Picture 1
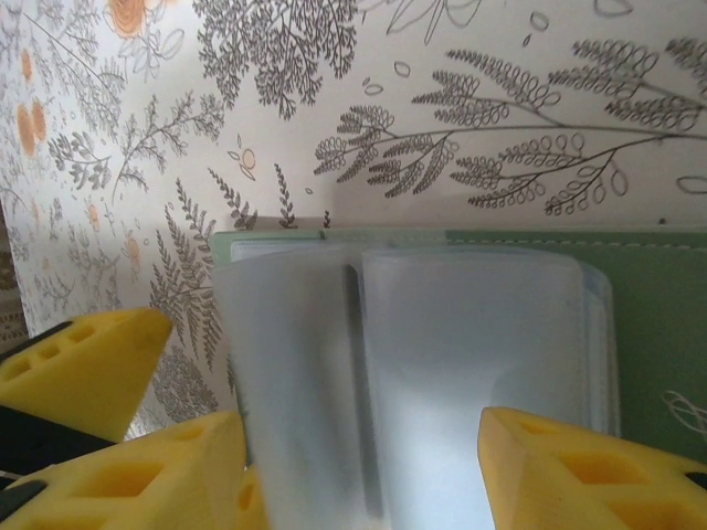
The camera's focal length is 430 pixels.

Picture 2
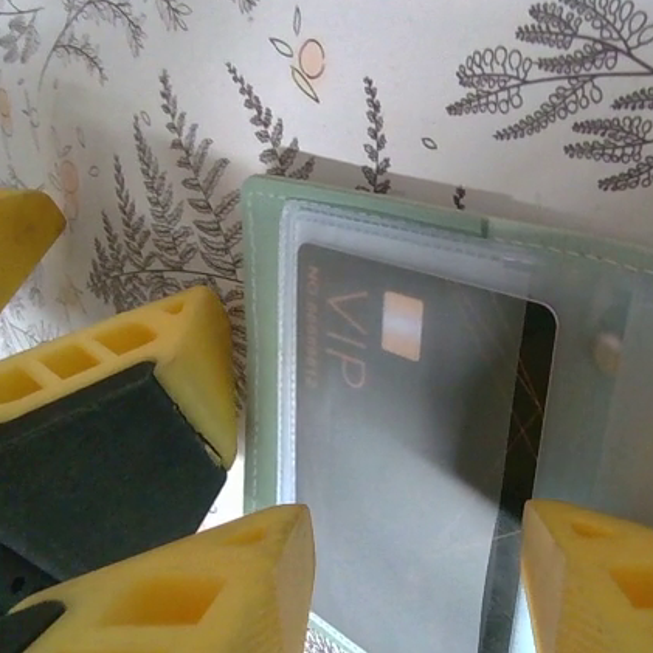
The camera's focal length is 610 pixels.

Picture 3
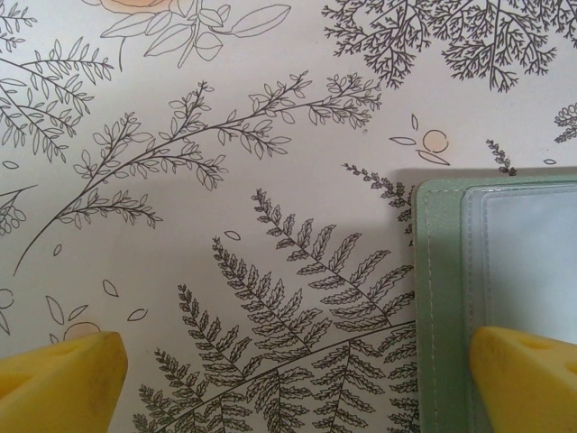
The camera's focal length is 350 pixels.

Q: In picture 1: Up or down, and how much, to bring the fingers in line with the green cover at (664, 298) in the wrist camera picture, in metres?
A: 0.03 meters up.
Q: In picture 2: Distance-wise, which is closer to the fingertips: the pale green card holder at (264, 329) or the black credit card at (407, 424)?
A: The black credit card.
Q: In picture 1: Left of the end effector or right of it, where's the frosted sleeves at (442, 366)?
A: Right.
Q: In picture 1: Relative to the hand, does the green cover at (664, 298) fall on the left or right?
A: Right.
